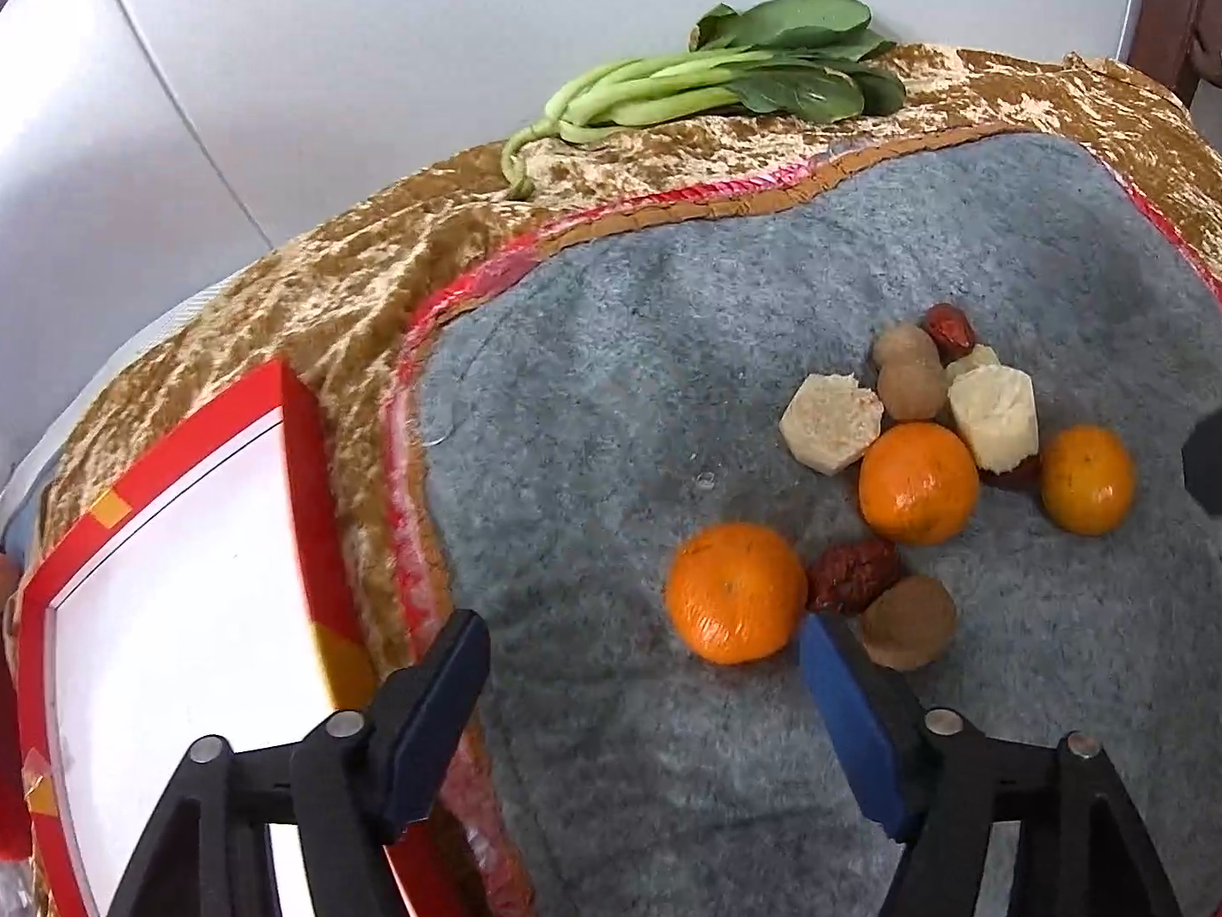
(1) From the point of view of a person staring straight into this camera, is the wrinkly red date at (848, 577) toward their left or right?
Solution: Left
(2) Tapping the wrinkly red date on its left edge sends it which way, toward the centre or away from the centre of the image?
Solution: Away from the centre
